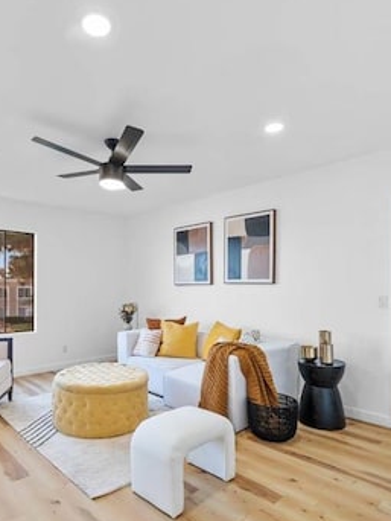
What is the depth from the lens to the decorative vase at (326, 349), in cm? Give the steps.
Edge pixels: (325, 329), (325, 365)
True span parallel to the image plane ≈ 32.3 cm
Span in pixels = 365 - 329 = 36 px
Focal length ≈ 370 px
Distance from the camera = focal length * true span / span in pixels = 370 * 32.3 / 36 = 332.0 cm
